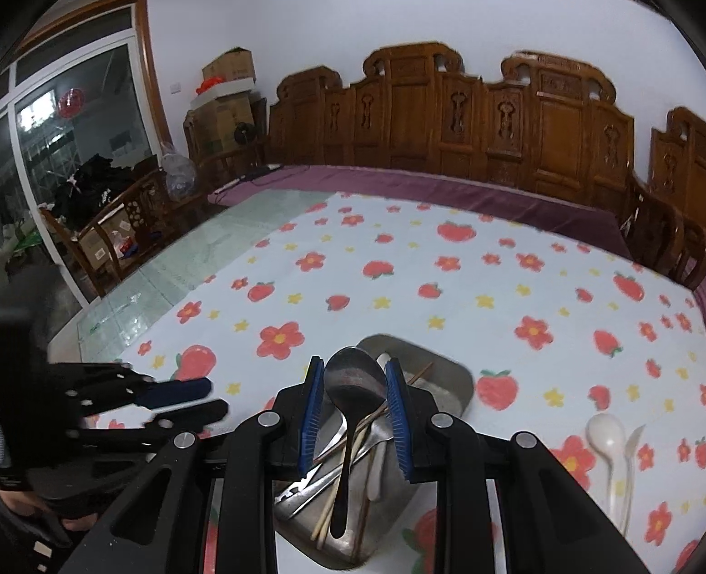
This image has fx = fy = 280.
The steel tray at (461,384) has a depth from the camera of 0.241 m.
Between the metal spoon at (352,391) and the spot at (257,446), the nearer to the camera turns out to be the spot at (257,446).
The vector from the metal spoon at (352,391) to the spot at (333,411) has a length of 0.184 m.
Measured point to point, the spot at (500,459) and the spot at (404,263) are 0.415 m apart.
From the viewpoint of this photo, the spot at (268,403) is 0.291 m away.
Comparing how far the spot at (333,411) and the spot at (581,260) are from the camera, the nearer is the spot at (333,411).
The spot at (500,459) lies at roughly 0.061 m from the camera.
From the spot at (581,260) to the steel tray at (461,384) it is 0.406 m.
